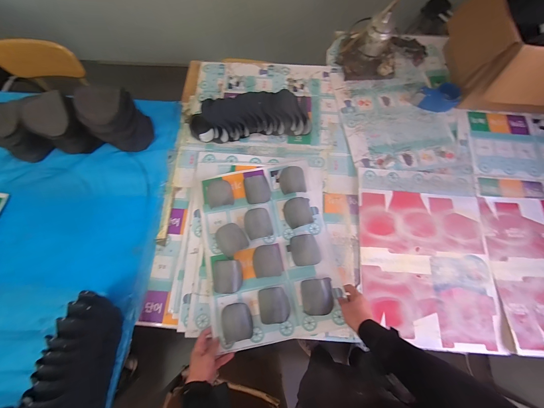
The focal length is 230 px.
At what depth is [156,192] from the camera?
800 millimetres

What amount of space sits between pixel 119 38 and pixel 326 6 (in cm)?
164.5

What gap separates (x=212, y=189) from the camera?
76.6 centimetres

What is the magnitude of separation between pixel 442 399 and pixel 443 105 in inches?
38.66

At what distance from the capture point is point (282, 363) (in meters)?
1.322

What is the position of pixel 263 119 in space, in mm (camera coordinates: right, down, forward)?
(-30, -293, 803)

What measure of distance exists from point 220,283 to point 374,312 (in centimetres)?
45.6

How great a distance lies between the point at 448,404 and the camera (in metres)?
0.380

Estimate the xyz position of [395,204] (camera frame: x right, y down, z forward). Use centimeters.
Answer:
(45.0, 0.4, 84.4)

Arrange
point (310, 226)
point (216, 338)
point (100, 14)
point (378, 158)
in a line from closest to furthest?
point (216, 338) < point (310, 226) < point (378, 158) < point (100, 14)

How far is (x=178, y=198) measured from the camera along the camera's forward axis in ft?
2.638

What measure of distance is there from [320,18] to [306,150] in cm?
172.1

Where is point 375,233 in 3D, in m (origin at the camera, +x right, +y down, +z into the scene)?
(0.333, 0.096, 0.749)

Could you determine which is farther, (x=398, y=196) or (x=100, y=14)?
(x=100, y=14)

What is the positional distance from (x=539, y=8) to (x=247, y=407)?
1.701 m

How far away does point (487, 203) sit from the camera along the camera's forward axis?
0.799 m

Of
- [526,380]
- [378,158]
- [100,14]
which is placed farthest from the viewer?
[100,14]

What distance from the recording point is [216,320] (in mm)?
664

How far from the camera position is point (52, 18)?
1561mm

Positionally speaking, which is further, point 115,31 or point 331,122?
point 115,31

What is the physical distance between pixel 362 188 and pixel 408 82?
595 mm

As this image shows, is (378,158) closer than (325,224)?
No

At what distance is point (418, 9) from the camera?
1435 millimetres
